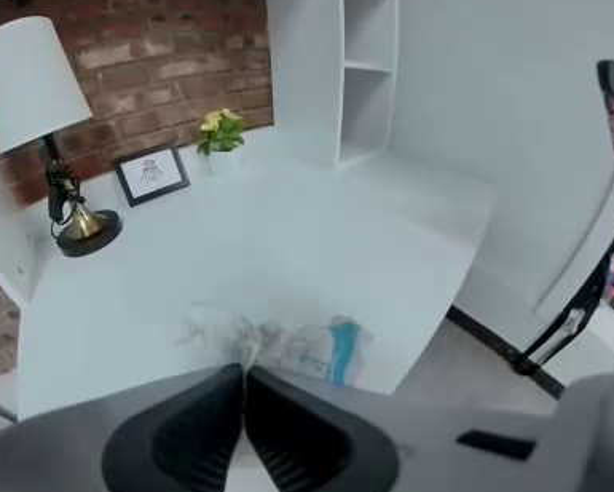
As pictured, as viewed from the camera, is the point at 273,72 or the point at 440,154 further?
the point at 440,154

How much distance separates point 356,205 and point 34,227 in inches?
26.96

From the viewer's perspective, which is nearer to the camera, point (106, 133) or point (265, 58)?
point (106, 133)

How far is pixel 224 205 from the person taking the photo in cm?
45.4

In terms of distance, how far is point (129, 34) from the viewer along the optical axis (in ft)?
1.109

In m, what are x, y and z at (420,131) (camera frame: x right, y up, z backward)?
(0.369, 0.351, -0.727)

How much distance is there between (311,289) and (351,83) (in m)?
0.751

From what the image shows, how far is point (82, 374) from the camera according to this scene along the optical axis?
0.166 metres

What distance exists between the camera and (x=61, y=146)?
333mm

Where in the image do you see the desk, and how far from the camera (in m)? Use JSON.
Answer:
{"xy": [370, 238], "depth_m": 0.401}

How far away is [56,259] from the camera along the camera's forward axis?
0.285 m

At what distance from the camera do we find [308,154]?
65.5 centimetres

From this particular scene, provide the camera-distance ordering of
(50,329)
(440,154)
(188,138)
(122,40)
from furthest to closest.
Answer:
(440,154)
(188,138)
(122,40)
(50,329)

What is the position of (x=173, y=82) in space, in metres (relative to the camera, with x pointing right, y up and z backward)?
(-0.312, 0.421, -0.472)

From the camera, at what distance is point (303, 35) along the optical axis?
1.572 feet

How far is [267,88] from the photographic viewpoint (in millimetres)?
693

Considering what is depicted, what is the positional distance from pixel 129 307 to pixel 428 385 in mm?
1124

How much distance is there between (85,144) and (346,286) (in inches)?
24.42
